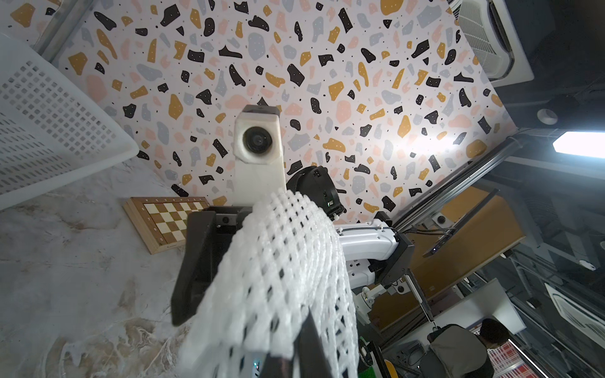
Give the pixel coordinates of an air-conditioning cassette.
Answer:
(484,39)

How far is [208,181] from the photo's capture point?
2.220 feet

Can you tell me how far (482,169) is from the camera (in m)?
0.68

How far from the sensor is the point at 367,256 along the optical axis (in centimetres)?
37.3

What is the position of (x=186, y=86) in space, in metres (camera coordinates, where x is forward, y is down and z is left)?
(0.597, -0.291, 0.319)

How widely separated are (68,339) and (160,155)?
1.594 ft

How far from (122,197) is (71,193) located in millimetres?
85

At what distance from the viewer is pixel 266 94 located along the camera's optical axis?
62.4 centimetres

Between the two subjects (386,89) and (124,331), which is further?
(386,89)

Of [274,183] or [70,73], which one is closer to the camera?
[274,183]

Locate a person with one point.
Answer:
[458,350]

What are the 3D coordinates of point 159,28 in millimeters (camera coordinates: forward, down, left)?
(552, -410, 362)

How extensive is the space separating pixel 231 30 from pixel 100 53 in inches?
13.48

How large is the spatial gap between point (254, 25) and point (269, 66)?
99 mm

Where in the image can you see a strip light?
(577,146)

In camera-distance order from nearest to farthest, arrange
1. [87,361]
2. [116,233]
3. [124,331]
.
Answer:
[87,361], [124,331], [116,233]

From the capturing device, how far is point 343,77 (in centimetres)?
63.2

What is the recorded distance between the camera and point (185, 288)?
0.370 ft

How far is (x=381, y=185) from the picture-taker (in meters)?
0.73

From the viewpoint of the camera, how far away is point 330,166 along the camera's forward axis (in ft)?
2.29
